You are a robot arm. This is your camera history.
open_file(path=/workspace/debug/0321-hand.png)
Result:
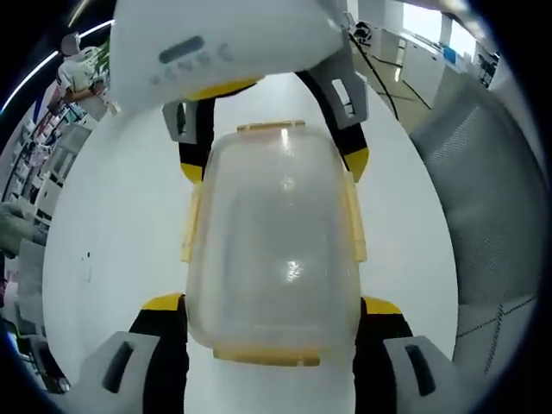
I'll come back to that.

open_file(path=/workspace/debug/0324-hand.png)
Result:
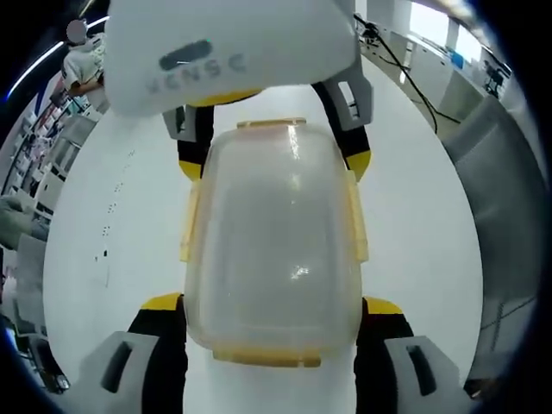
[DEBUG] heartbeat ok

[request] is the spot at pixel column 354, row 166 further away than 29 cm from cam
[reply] No
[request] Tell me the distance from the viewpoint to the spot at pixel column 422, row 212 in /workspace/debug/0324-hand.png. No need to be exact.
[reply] The spot at pixel column 422, row 212 in /workspace/debug/0324-hand.png sits about 17 cm away.
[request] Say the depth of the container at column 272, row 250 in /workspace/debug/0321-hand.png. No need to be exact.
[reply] Approximately 11 cm.
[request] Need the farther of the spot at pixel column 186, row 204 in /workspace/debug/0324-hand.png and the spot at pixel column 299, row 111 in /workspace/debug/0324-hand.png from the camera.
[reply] The spot at pixel column 299, row 111 in /workspace/debug/0324-hand.png is further.
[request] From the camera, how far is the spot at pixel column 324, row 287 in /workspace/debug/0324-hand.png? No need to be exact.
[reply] I'd say 9 cm.
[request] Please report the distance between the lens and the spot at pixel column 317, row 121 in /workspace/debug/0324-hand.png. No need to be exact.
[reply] Around 24 cm.
